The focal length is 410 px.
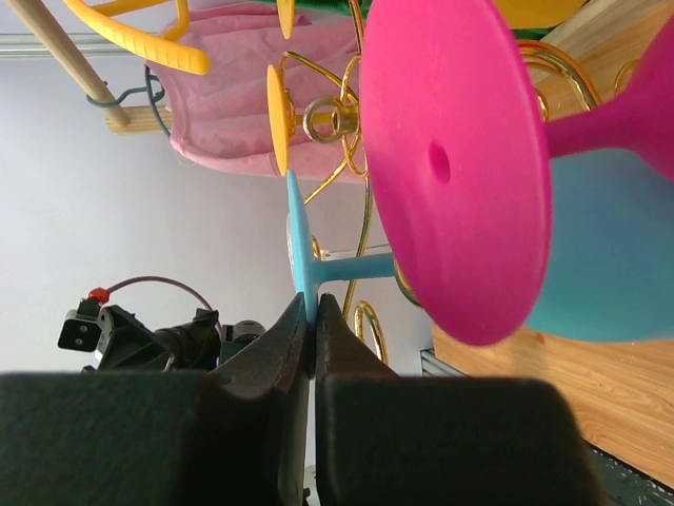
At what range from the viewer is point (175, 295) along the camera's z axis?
0.849 metres

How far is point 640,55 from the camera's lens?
379 mm

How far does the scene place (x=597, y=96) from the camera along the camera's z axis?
0.736 ft

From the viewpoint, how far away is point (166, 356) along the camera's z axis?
17.42 inches

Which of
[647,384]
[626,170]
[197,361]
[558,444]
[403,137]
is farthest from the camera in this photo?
[197,361]

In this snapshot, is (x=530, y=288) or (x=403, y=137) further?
(x=403, y=137)

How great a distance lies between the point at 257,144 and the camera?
0.582 m

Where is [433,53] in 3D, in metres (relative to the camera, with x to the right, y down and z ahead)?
(0.018, -0.036, 0.075)

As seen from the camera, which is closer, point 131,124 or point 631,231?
point 631,231

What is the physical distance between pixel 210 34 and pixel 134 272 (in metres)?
0.478

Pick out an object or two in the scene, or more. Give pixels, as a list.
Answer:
- pink glass [453,158]
- rack [367,216]

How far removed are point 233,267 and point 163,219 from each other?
0.171 m

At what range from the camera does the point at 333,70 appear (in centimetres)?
68.0

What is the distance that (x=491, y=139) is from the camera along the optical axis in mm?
66

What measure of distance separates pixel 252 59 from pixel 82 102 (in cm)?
37.3

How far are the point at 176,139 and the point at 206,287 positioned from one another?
372mm

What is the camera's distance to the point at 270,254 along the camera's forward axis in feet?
2.924

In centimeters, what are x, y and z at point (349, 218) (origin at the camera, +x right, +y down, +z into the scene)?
(3.4, -7.1, 93.0)
